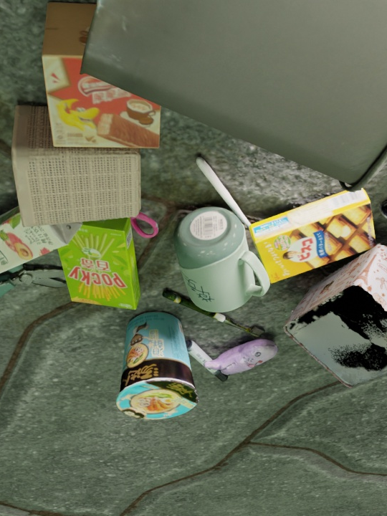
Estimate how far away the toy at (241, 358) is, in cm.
99.2
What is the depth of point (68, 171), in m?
0.58
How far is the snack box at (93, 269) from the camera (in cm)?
77.8
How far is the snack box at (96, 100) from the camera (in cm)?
55.9
